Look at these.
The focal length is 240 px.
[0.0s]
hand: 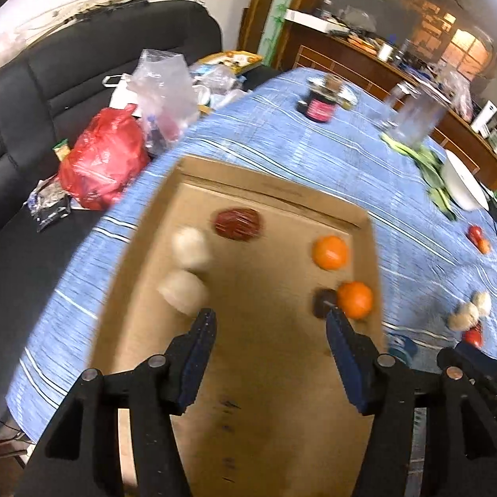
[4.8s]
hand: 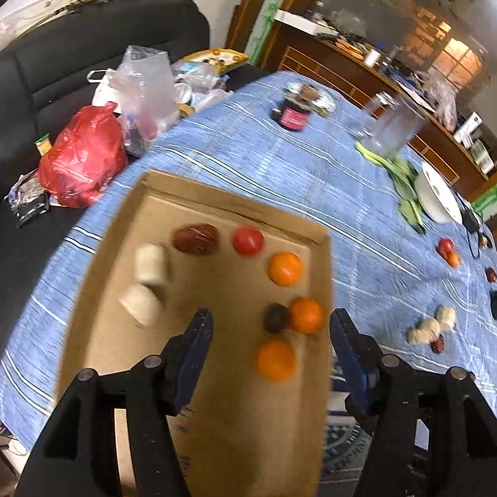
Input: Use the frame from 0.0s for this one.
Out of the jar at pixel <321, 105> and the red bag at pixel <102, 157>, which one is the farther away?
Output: the red bag
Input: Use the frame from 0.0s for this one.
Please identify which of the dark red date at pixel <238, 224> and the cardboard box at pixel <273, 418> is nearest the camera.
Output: the cardboard box
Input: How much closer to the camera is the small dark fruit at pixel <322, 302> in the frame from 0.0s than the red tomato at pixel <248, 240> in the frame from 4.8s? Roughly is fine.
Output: 34mm
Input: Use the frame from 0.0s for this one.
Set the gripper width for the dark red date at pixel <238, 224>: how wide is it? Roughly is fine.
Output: approx. 29mm
